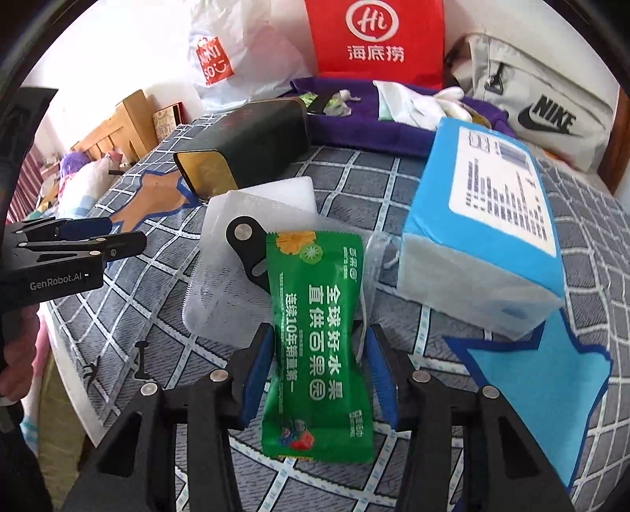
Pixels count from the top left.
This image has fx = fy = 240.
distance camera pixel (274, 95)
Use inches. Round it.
I'd estimate 14 in.
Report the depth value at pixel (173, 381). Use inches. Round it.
The depth is 5 in.
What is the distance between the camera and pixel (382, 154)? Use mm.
Estimated at 226 mm.
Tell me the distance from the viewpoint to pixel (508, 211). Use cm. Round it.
It's roughly 9 cm from the lens.
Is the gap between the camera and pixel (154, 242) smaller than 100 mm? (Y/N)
N.
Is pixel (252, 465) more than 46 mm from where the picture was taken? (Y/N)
Y.
